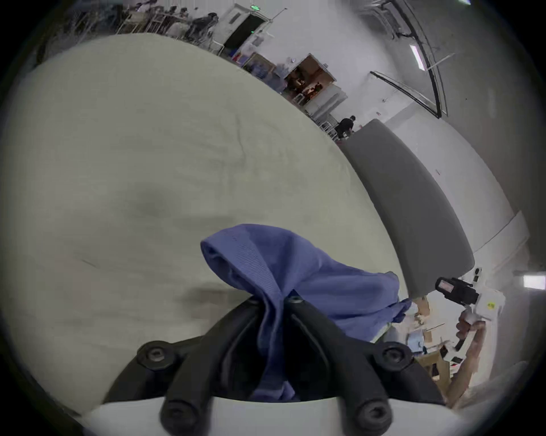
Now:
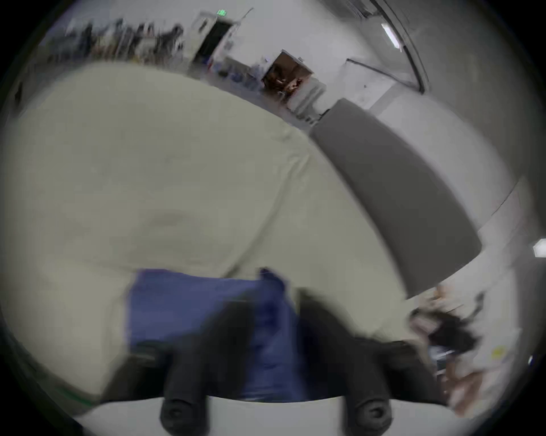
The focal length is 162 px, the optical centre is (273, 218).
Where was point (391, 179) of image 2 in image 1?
[411, 202]
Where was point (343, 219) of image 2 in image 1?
[379, 231]
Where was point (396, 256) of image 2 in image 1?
[407, 266]
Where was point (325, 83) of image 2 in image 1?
[346, 92]
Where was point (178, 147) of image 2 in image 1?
[283, 143]
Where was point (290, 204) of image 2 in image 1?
[357, 214]
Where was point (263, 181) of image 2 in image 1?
[340, 191]
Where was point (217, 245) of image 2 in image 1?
[343, 243]
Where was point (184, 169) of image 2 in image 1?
[299, 169]
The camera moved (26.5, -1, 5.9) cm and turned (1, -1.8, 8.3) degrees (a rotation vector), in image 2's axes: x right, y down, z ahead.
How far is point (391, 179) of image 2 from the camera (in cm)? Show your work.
Same point in image 1: (411, 202)
Lens distortion: too large to triangulate
Depth by eye ≈ 73.2 cm
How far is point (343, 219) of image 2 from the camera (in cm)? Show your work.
Same point in image 1: (379, 231)
Lens distortion: too large to triangulate
Depth by eye ≈ 60.0 cm
